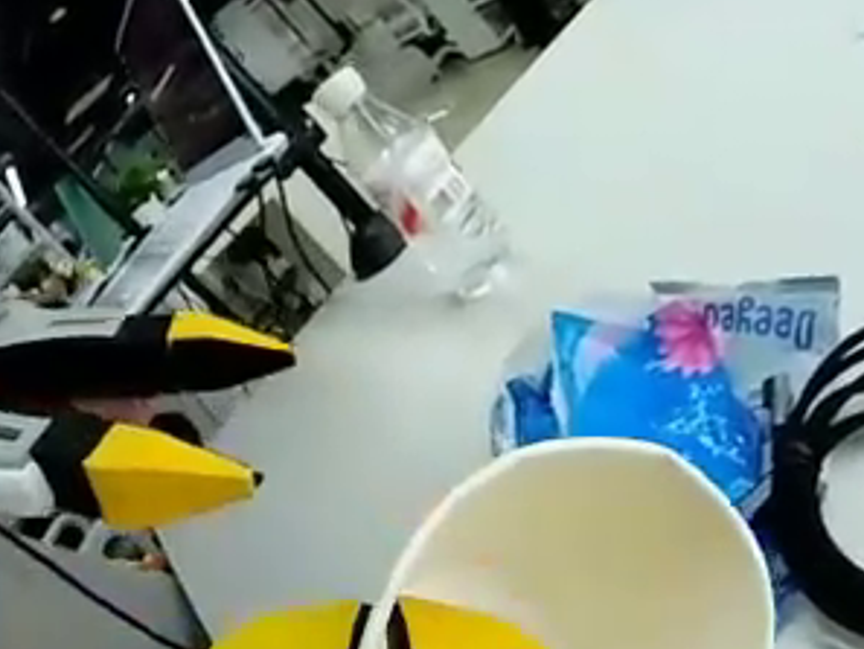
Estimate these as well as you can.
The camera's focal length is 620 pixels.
[request] In a Cartesian frame with y pointing up over the image, would subtracting the y of the bottle at 402,164 from the y of the white paper cup give a negative or positive number?
[reply] Negative
[request] After a 90-degree counterclockwise rotation of the image, is the white paper cup positioned below or above the bottle at 402,164?
[reply] Above
[request] From the camera's view, can you rule out the white paper cup being to the left of the bottle at 402,164?
[reply] Yes
[request] Which of the bottle at 402,164 or the white paper cup survives longer if the picture is cropped upward from its bottom?
[reply] The bottle
[request] Stretching a string straight from the camera to each, which of the white paper cup or the bottle at 402,164 needs more string?
[reply] The bottle
